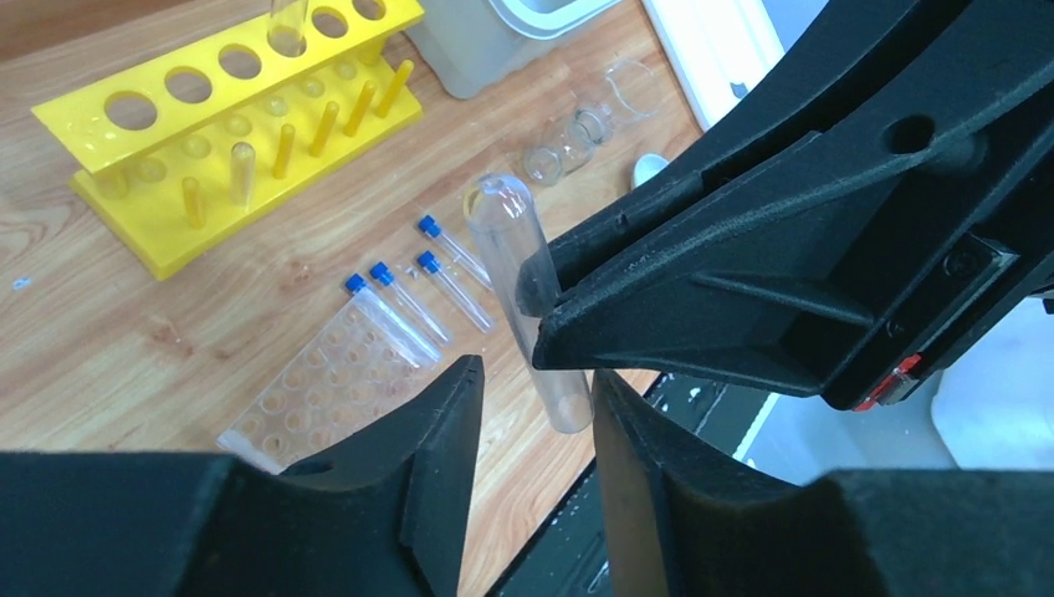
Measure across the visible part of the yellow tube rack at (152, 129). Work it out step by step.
True span ≈ 21.9 cm
Opposite edges: (84, 199), (412, 65)
Span in pixels = √((412 - 84)² + (199 - 65)²) = 354 px
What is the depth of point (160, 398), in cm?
33.0
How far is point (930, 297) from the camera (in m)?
0.116
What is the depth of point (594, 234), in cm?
11.4
